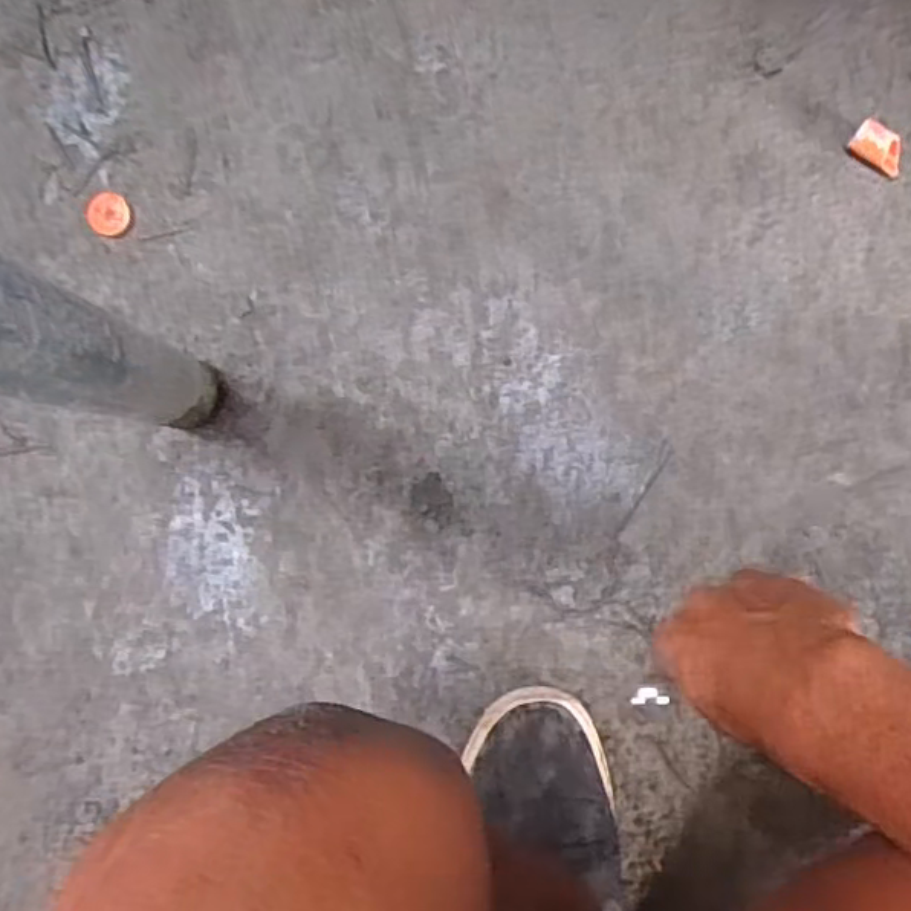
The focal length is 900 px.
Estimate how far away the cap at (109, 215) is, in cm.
59.2
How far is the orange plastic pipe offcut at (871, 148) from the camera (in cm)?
54.8
